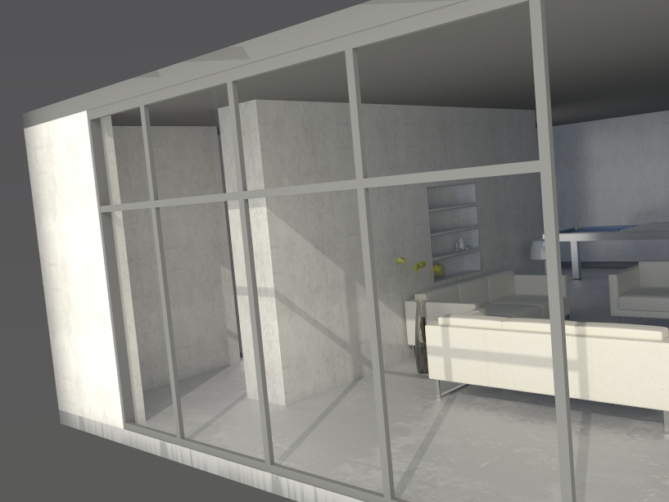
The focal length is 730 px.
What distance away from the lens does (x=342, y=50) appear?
3.73 meters

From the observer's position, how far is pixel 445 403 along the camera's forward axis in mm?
5665

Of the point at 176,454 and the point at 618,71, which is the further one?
the point at 618,71

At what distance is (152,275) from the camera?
6.95 meters

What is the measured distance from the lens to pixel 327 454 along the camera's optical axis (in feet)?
15.7

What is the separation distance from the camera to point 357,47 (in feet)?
12.1

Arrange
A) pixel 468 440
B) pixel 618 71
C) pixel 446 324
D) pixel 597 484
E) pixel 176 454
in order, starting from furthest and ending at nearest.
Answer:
pixel 618 71
pixel 446 324
pixel 176 454
pixel 468 440
pixel 597 484

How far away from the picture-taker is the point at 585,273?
1207 centimetres

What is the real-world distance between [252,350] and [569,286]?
6296 millimetres

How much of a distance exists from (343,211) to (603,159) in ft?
24.1

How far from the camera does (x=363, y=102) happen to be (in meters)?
6.67

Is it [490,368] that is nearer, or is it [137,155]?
[490,368]

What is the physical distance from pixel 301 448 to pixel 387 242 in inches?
102

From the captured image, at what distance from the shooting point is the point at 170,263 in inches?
280

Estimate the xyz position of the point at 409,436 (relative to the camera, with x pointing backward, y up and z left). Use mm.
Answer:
(-4999, -1273, -512)

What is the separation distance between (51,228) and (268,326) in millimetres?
2035

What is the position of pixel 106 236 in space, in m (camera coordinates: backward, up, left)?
(-5.59, 0.11, 1.76)

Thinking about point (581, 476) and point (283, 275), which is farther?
point (283, 275)

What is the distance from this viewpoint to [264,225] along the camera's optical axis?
5.88m

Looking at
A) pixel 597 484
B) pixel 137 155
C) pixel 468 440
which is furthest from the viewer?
pixel 137 155

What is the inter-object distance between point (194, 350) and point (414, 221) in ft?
8.44

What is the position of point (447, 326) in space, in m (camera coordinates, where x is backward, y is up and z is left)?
(-5.68, -0.59, -0.88)

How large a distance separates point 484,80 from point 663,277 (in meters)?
3.40
